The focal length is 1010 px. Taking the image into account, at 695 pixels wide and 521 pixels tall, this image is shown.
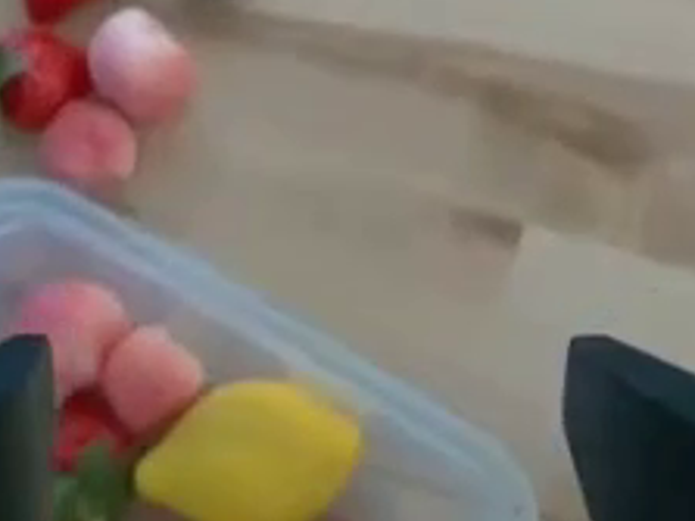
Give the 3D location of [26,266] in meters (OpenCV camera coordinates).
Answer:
(-0.102, 0.002, 0.314)

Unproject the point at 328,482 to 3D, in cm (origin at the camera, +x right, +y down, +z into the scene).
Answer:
(-0.6, 6.0, 28.3)

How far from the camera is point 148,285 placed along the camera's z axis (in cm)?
31.9

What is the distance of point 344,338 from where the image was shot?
12.62 inches

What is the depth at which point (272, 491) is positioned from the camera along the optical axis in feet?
0.912

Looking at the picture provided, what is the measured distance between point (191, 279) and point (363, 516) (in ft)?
0.293

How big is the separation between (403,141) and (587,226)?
6.4cm

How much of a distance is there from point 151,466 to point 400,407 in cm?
8.0

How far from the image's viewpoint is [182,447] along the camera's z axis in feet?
0.918

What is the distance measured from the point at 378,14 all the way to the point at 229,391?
13.6cm

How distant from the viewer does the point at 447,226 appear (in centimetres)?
32.7

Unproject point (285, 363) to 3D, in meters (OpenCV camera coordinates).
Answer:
(-0.020, 0.032, 0.318)

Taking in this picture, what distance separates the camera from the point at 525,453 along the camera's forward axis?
1.048 ft

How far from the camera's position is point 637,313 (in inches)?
12.89

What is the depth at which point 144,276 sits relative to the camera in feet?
1.045

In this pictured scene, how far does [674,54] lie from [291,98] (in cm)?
12.5

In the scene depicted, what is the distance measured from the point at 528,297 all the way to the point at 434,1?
0.101 m

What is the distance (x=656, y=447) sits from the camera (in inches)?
3.66
